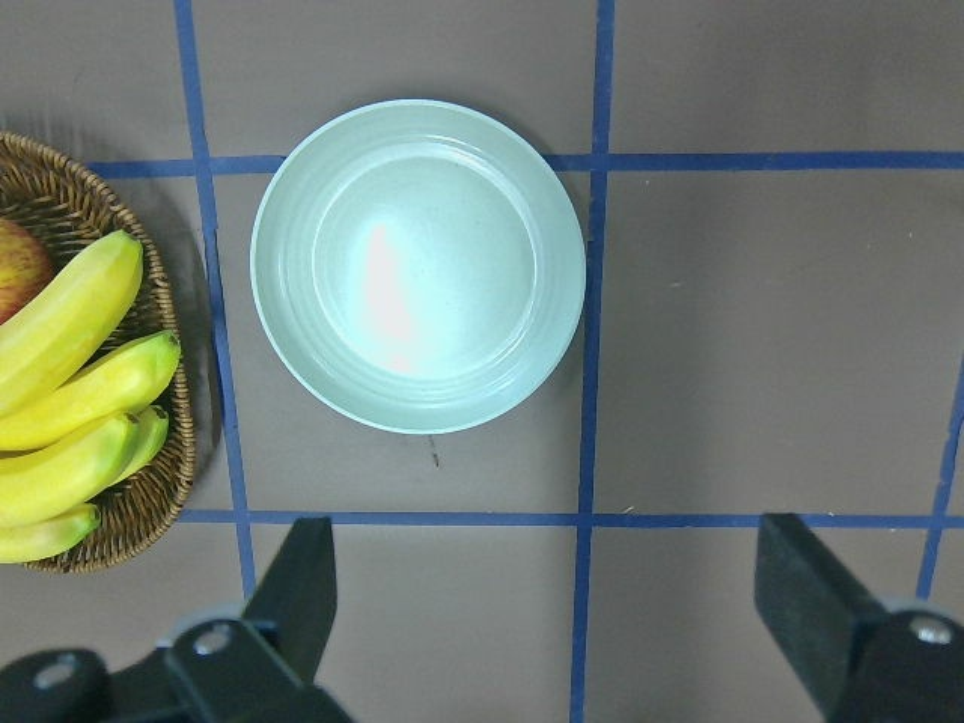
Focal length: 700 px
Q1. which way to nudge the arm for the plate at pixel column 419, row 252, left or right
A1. left

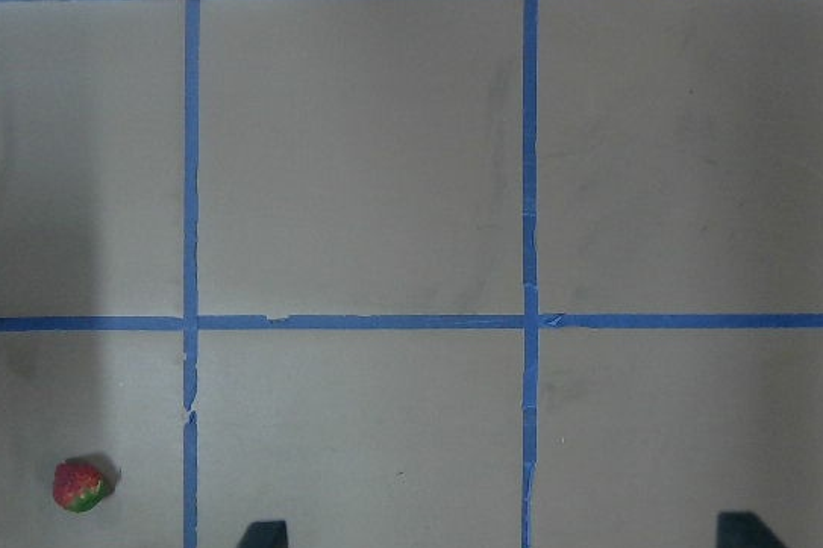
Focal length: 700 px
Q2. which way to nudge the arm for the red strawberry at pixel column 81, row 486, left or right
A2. left

